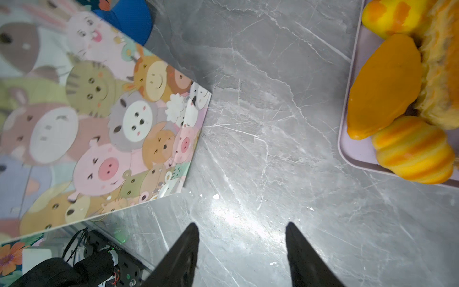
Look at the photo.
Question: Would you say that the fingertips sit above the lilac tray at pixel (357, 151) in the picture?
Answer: no

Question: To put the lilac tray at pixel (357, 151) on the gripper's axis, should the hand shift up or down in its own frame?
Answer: down

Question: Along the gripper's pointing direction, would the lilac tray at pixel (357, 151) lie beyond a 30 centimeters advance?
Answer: no

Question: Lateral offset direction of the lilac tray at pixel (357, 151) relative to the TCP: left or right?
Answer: right

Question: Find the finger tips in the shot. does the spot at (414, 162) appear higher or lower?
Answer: higher

